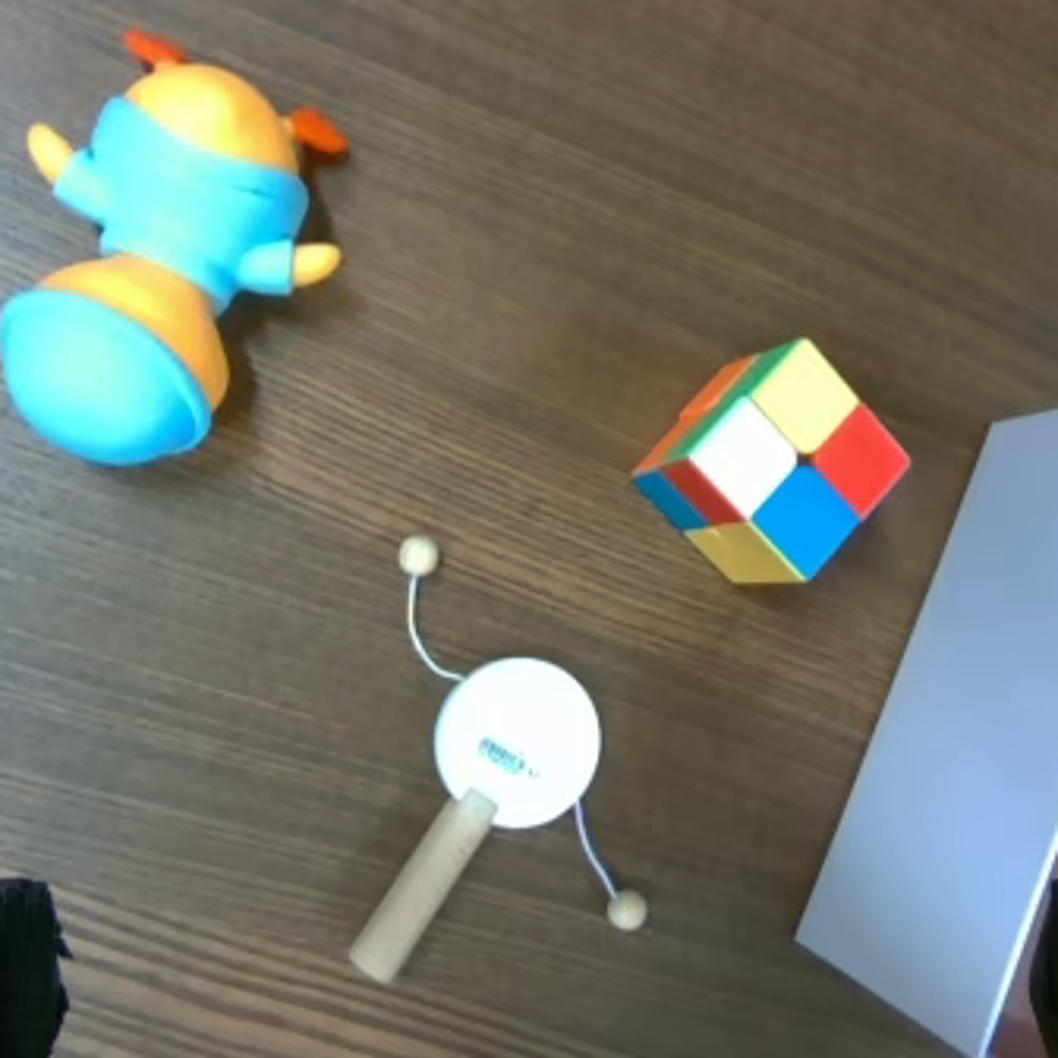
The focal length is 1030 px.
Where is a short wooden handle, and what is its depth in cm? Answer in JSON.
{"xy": [458, 832], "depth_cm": 29.4}
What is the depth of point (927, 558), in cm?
35.0
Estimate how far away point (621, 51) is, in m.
0.33
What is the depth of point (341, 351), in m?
0.30
